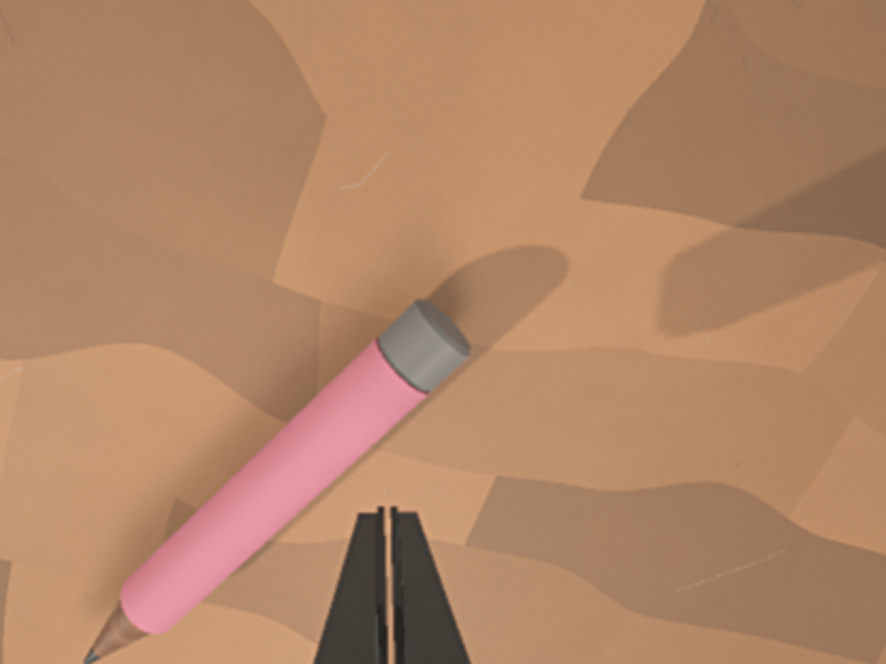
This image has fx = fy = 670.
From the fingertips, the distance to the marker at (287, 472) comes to 3.0 cm.
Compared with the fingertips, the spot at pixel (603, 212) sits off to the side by 4.3 cm right.
